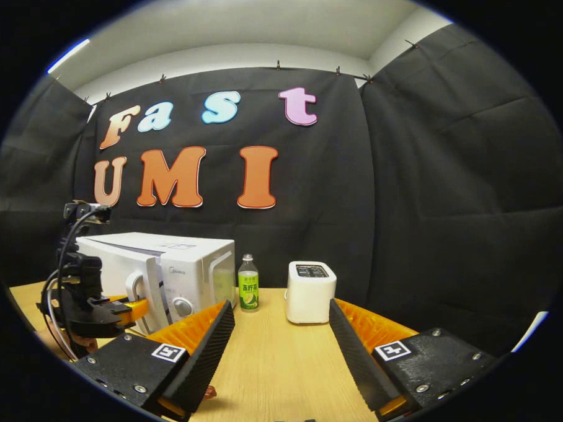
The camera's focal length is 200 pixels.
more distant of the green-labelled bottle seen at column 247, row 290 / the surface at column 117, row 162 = the surface at column 117, row 162
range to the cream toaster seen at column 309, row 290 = 46.2 centimeters
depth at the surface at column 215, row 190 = 79.1 centimeters
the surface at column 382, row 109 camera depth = 76.7 centimeters
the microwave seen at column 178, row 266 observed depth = 32.0 centimeters
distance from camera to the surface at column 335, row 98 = 84.2 centimeters
